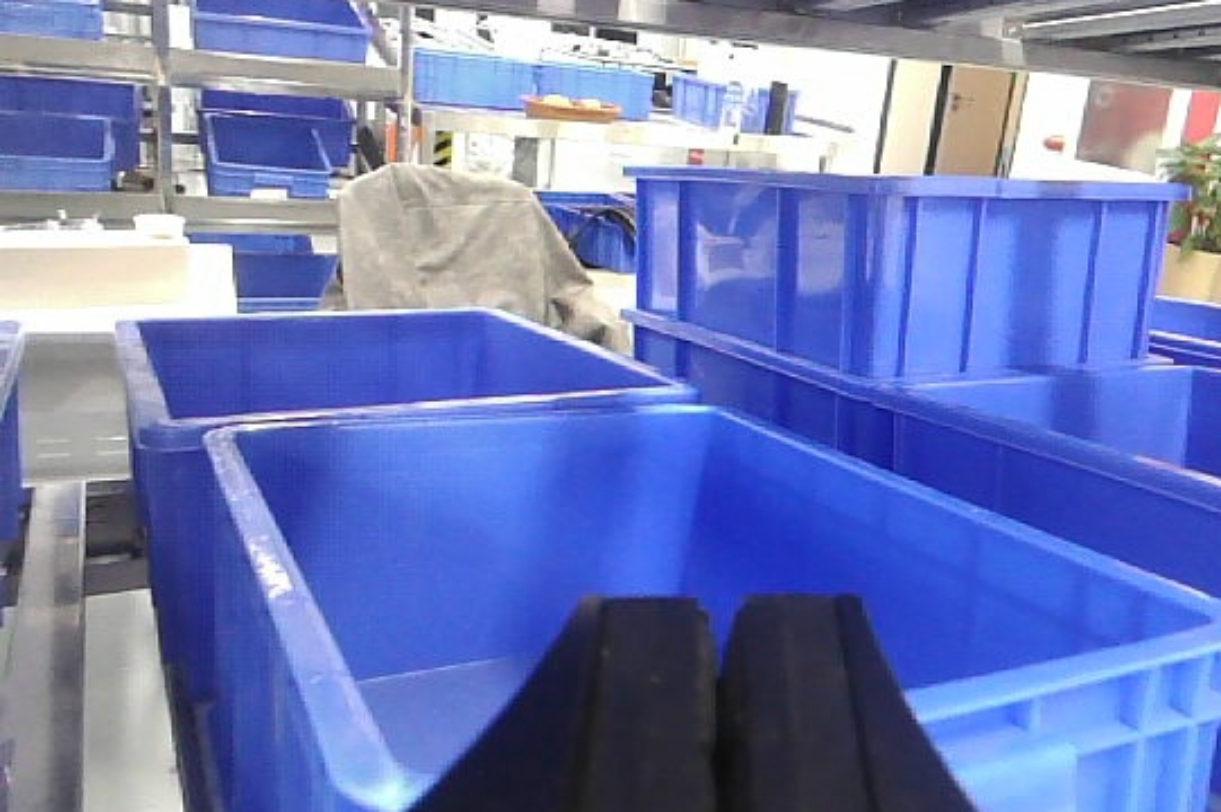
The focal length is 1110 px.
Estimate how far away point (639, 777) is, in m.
0.088
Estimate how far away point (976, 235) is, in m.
0.848
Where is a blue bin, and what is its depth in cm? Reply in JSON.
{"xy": [870, 276], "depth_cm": 82.4}
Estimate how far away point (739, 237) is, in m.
0.961
